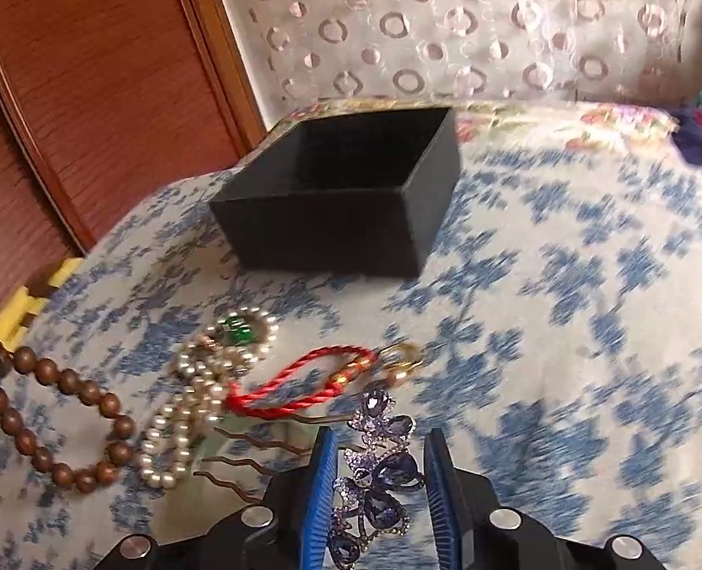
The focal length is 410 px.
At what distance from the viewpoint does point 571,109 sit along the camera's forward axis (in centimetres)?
106.1

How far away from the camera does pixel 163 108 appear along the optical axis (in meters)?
1.047

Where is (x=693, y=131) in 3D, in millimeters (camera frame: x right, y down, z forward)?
(1004, -521, 832)

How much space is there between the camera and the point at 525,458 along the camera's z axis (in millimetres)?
131

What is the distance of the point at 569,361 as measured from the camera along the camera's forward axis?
156 millimetres

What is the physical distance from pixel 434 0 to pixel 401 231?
197.1 cm

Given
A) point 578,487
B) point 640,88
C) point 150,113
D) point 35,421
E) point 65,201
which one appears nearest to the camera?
point 578,487

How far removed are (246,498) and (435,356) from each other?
0.104 meters

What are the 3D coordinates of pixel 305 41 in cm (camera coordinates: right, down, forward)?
(-26.7, -134.0, 192.0)

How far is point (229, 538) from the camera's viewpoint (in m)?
0.066

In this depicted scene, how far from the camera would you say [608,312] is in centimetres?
16.9

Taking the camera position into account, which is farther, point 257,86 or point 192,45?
point 257,86

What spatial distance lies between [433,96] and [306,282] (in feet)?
6.607

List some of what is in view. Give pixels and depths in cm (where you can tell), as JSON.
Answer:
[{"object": "purple-gemmed hair comb", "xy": [376, 489], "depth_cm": 11.1}, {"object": "bed", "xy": [54, 417], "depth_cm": 22.2}, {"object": "gold ring", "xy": [405, 358]}, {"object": "pearl necklace", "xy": [185, 410]}, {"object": "red cord bracelet", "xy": [304, 385]}]

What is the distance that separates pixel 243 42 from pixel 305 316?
7.741ft

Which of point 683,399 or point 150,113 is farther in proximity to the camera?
point 150,113

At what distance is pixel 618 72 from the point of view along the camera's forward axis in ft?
4.739

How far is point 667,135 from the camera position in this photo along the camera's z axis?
0.862 m
